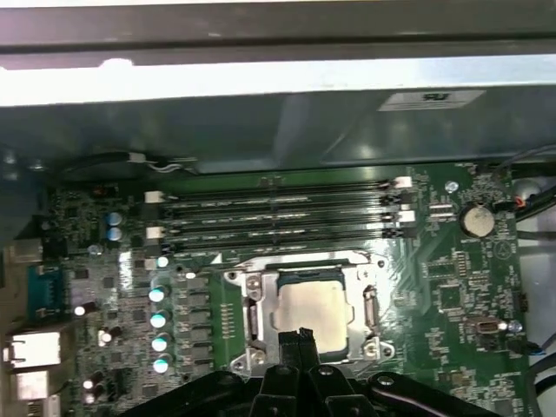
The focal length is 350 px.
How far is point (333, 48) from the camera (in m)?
0.069
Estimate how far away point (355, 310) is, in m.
0.211
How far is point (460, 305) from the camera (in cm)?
22.3
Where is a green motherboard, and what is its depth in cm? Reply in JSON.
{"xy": [186, 273], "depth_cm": 21.1}
